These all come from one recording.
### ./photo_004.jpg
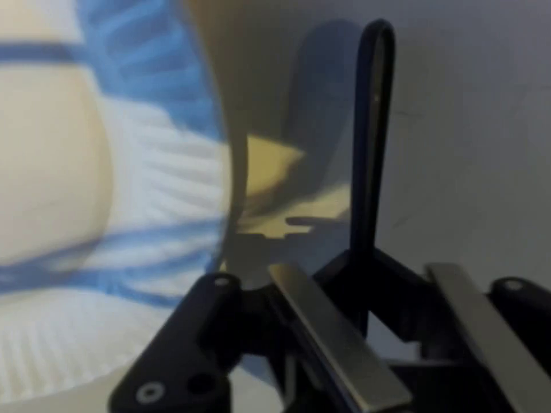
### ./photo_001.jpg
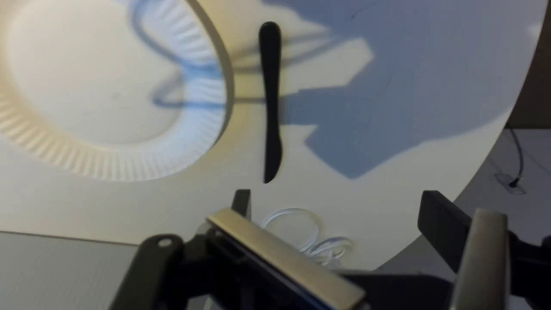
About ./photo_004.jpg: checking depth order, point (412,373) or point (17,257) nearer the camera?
point (412,373)

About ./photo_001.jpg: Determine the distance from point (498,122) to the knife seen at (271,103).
approximately 0.273 m

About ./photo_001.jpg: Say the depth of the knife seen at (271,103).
approximately 0.312 m

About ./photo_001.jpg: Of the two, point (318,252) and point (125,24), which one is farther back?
point (318,252)

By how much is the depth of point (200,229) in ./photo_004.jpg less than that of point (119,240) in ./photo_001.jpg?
0.302 m

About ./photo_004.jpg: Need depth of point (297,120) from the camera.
approximately 0.145 m

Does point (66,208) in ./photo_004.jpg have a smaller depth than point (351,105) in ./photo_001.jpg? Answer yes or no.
yes

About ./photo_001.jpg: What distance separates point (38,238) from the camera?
approximately 0.420 m

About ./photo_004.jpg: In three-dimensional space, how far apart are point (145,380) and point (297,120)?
approximately 0.094 m

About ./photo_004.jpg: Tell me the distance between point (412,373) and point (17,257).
approximately 0.145 m

